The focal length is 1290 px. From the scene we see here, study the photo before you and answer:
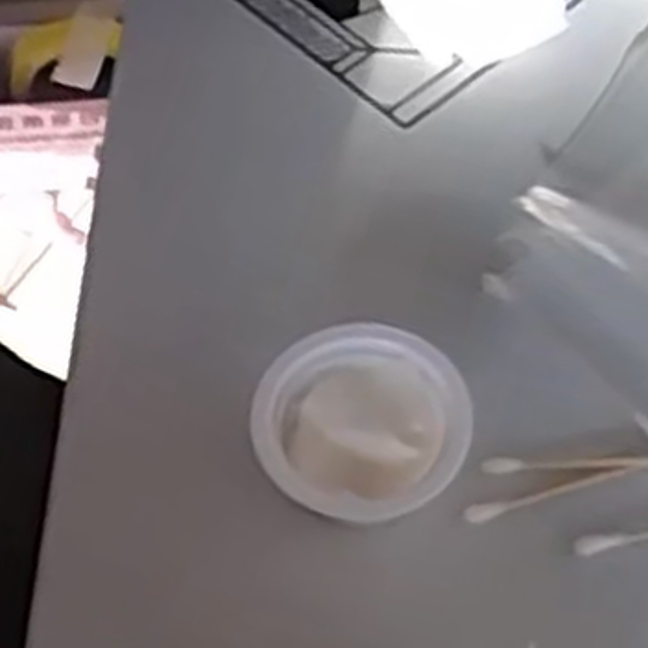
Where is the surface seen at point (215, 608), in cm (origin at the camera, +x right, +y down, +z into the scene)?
(-2.8, 7.4, 33.8)

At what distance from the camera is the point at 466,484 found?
0.345 m

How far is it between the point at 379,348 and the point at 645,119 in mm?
133

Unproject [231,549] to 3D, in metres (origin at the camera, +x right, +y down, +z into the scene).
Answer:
(-0.024, 0.060, 0.346)

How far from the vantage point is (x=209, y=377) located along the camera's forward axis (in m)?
0.375

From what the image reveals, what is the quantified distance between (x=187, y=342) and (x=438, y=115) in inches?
4.46

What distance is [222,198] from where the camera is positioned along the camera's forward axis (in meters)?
0.409

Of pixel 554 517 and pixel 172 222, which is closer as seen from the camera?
pixel 554 517

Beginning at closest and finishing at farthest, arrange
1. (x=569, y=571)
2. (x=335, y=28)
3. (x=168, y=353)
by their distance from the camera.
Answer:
(x=569, y=571), (x=168, y=353), (x=335, y=28)

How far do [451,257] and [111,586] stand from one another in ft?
0.446

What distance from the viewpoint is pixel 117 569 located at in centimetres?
34.4

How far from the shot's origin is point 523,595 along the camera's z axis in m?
0.332

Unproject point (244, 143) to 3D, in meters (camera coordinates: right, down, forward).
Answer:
(-0.026, -0.059, 0.422)

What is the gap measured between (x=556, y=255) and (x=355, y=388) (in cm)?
8.1

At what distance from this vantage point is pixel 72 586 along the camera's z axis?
34.1 cm

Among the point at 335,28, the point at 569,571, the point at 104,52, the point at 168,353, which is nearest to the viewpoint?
the point at 569,571

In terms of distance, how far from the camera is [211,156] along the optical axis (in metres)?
0.418

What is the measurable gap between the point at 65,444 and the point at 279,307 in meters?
0.074

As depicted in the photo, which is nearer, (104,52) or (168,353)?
(168,353)

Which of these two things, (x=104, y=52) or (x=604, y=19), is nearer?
(x=604, y=19)

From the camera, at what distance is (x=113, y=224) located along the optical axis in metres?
0.405

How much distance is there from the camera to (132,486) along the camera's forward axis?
0.353 metres

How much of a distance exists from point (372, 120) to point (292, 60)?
3.9 centimetres
